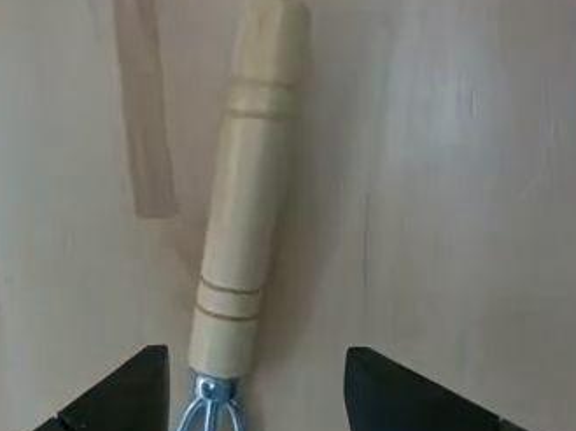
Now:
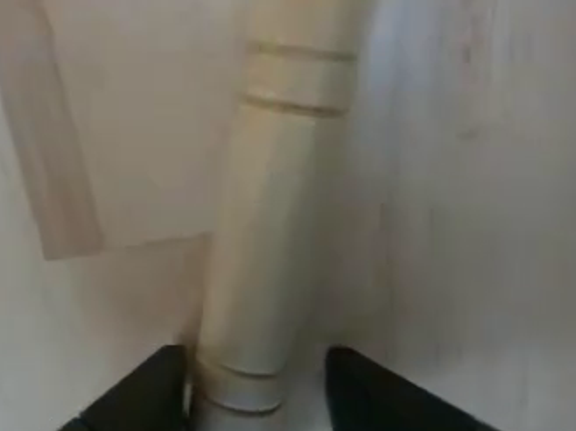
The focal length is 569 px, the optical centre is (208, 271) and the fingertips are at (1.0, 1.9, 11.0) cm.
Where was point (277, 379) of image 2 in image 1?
[256, 296]
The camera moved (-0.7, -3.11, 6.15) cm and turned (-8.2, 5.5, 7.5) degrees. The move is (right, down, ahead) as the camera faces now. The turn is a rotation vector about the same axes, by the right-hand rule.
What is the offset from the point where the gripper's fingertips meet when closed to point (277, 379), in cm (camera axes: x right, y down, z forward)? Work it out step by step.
In image 1: (256, 296)
Lens distortion: small
Corrected for the turn = (256, 296) rotated by (8.2, -5.5, -7.5) degrees = (199, 212)
Shift in y = 212 - 379 = -167 px
Pixels from centre = 212 - 271 = -59 px
Depth = (focal length × move down - pixels from centre × move ahead) / shift = (569 × (-3.11) - (-59) × 6.15) / (-167) = (-1769.59 - (-362.85)) / (-167) = -1406.74 / (-167) = 8.4 cm
Right of the camera = (x - centre x) × depth / focal length = (277 - 208) × 8.4 / 569 = 1.0 cm
Down from the camera = (y - centre y) × depth / focal length = (379 - 271) × 8.4 / 569 = 1.6 cm
From the fingertips = (right, down, depth) - fingertips = (1.0, 1.6, 8.4) - (1.0, 1.9, 11.0) = (0.0, -0.3, -2.6) cm
Would closing now pinch that exact spot? maybe
